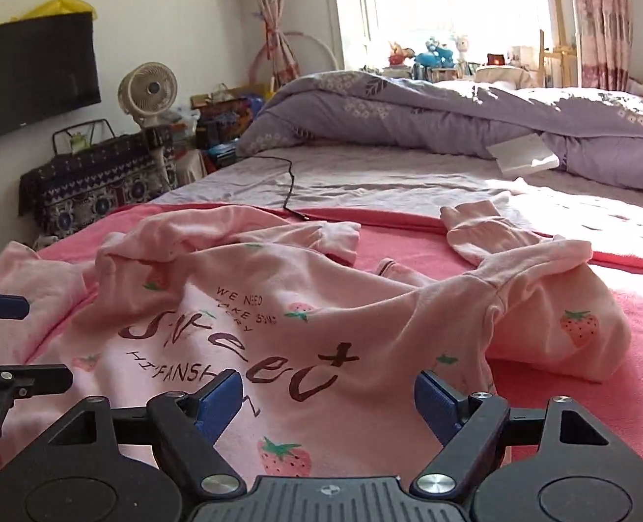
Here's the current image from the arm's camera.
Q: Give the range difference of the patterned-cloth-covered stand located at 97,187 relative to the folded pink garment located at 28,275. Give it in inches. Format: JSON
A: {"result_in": 40.5}
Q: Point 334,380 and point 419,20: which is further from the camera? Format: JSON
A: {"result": "point 419,20"}
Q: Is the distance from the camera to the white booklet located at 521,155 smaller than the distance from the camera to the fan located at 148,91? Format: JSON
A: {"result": true}
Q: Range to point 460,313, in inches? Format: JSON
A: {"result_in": 6.8}
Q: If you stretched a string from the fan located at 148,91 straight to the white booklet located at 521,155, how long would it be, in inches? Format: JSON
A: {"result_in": 57.2}
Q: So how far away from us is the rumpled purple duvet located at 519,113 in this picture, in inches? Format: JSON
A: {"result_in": 30.6}
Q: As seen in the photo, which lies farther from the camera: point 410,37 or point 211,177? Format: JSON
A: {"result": "point 410,37"}
